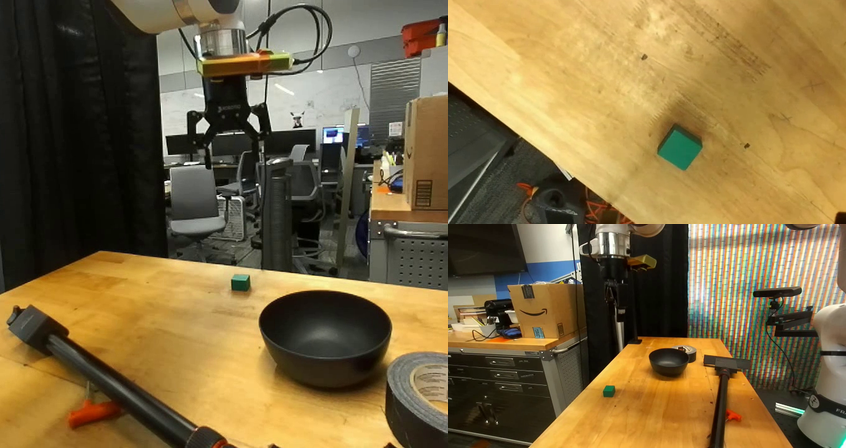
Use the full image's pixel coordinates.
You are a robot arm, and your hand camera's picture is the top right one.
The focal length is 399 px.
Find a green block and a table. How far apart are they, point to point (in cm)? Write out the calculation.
Green block: pixel (679, 149), depth ~ 39.5 cm
Table: pixel (824, 154), depth ~ 41.5 cm
Difference across the image ~ 15.3 cm
Depth difference = 41.5 - 39.5 = 2.0 cm
Distance = sqrt(difference across the image**2 + depth difference**2) = sqrt(15.3**2 + 2.0**2) = 15.4 cm
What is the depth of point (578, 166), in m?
0.436
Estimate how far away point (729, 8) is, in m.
0.370
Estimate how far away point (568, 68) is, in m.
0.398
